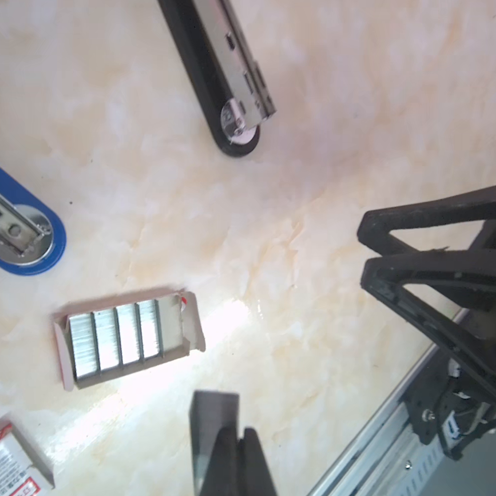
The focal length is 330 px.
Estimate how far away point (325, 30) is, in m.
0.28
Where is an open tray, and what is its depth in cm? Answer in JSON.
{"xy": [194, 320], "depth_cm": 22.5}
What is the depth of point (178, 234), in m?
0.22
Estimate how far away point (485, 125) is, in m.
0.42
